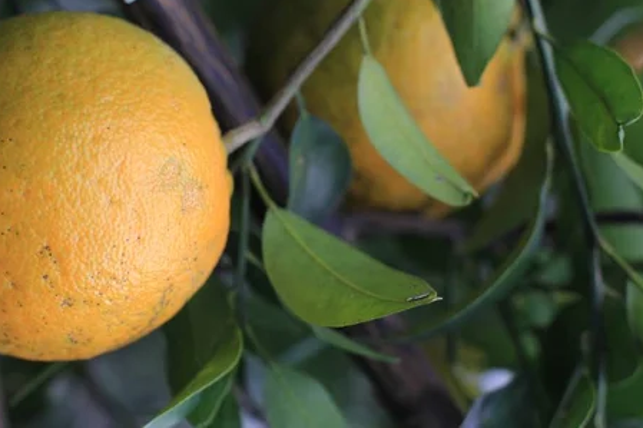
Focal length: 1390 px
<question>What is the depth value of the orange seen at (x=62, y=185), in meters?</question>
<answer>0.28 m.</answer>
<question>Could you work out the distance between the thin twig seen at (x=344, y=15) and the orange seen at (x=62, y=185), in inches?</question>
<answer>3 in.</answer>
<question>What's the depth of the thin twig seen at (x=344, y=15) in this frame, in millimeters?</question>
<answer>309 mm.</answer>
